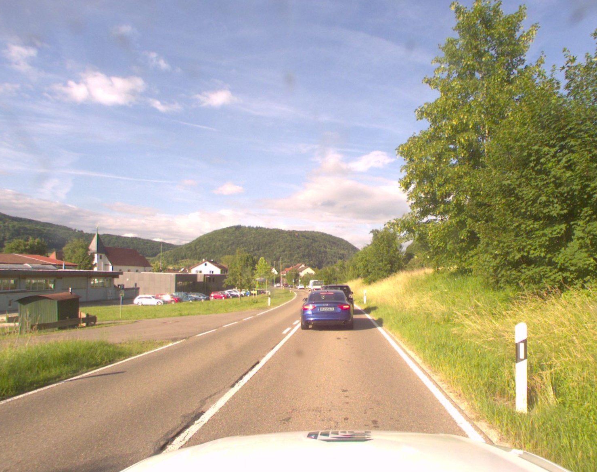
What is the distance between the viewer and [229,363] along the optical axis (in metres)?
7.64

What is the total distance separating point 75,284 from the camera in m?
62.5

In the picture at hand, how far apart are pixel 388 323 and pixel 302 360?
22.2 ft

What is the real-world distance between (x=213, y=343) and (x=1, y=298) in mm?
49349

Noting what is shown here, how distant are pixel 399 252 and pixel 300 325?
38457mm

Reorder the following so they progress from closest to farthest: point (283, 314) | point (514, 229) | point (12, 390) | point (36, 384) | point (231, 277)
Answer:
point (12, 390), point (36, 384), point (514, 229), point (283, 314), point (231, 277)

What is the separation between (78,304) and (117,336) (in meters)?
11.8

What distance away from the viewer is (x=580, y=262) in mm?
10121

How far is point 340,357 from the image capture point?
7930 mm

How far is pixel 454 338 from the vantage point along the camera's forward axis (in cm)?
920

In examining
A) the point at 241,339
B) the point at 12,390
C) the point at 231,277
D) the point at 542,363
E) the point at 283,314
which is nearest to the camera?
the point at 542,363

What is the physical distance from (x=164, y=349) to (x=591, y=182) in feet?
37.7

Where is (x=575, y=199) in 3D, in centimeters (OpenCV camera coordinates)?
(777, -101, 1044)

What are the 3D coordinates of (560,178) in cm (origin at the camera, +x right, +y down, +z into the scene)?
(695, -151, 999)

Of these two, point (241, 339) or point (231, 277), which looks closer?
point (241, 339)

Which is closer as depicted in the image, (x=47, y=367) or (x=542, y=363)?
(x=542, y=363)

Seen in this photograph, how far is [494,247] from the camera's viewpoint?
11774 mm

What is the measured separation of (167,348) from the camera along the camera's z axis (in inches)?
381

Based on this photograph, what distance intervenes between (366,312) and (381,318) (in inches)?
190

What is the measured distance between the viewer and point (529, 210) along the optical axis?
477 inches

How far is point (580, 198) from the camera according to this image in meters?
10.1

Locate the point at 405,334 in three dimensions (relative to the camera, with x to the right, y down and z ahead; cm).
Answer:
(303, 271, 1045)
